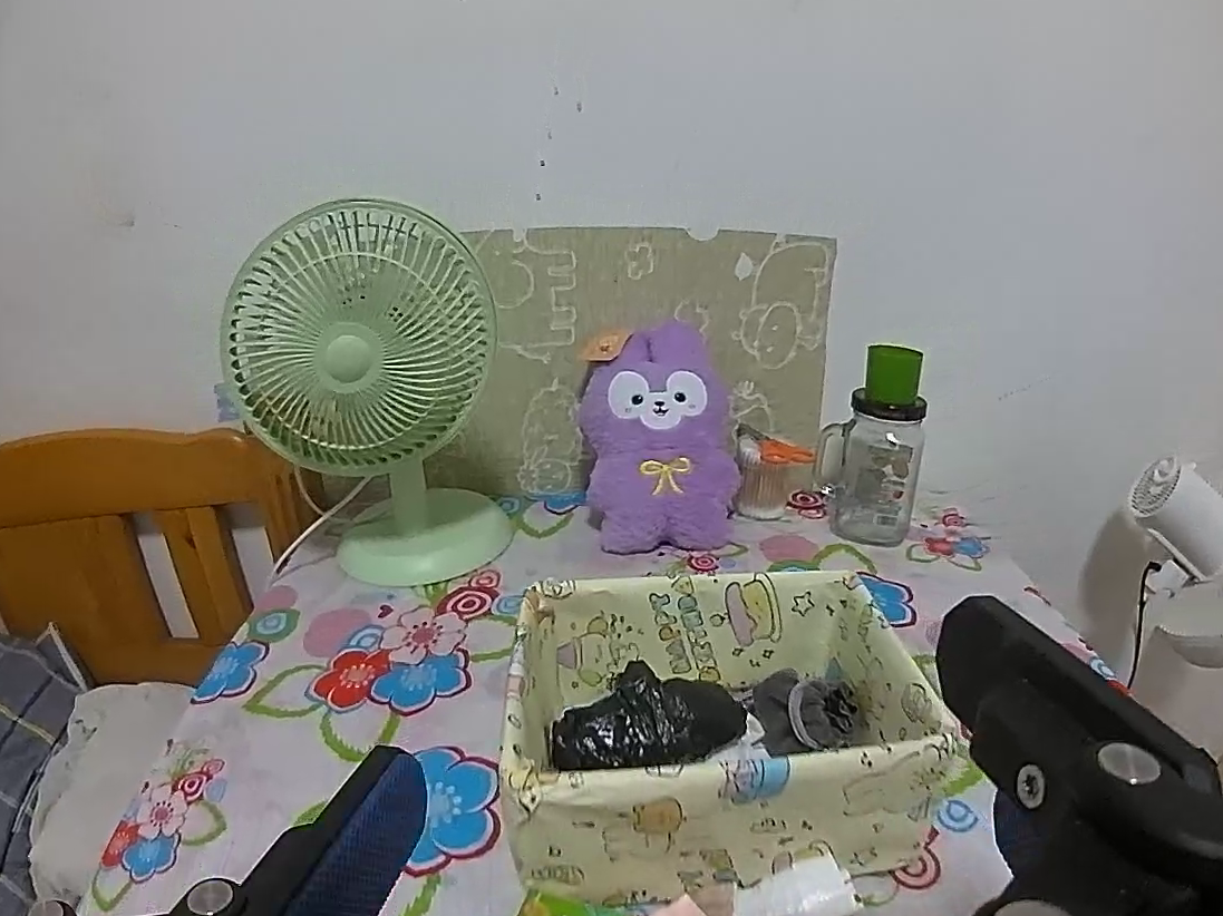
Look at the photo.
If a flashlight at the green desk fan were aimed straight at the purple plush toy, which way across the photo would its beam point, left or right?
A. left
B. right
Answer: B
Which side of the green desk fan, right or left in the camera view, faces away from the purple plush toy?
A. left
B. right
Answer: A
